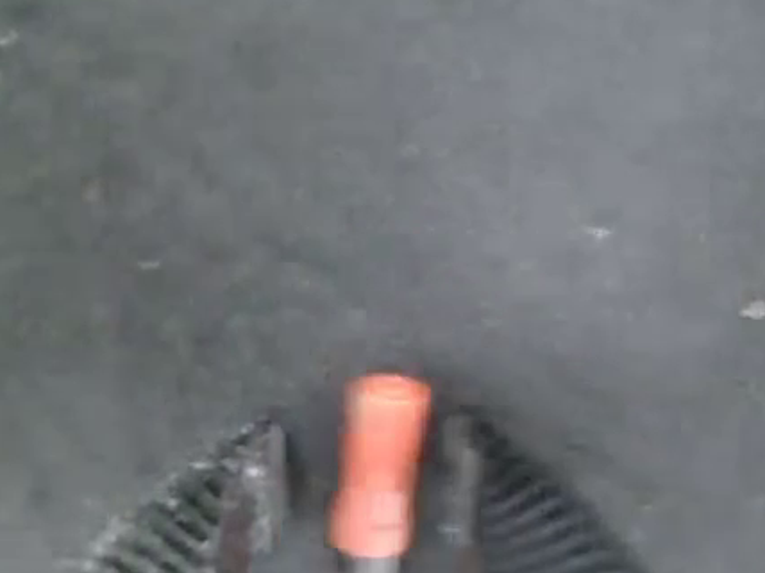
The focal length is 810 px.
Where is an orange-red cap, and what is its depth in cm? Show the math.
Position in the image: (388, 406)
Edges: (368, 555), (391, 375)
Size in pixels = √((391 − 368)² + (555 − 375)²) = 181 px
Physical size ≈ 2.7 cm
Distance from the camera = focal length × physical size ÷ size in pixels = 810 × 2.7 ÷ 181 = 12.1 cm
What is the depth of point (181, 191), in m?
0.105
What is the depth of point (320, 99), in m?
0.101
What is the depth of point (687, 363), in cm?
11.5
